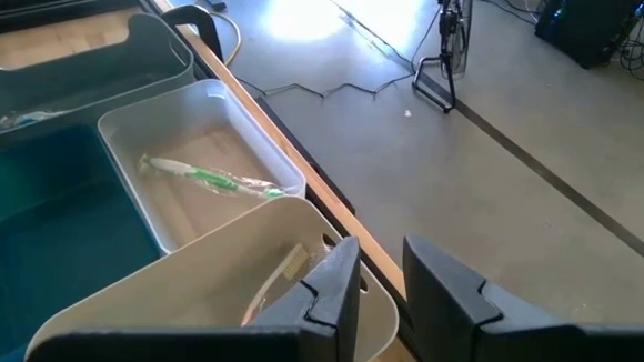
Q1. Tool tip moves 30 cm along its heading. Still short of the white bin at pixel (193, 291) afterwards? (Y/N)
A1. N

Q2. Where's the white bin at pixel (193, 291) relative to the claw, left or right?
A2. left

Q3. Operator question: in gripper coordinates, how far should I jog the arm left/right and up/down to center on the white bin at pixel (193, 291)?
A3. left 13.7 cm, down 12.2 cm

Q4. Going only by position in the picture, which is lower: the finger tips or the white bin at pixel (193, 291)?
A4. the white bin at pixel (193, 291)

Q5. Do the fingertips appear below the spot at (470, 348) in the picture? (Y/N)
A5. N

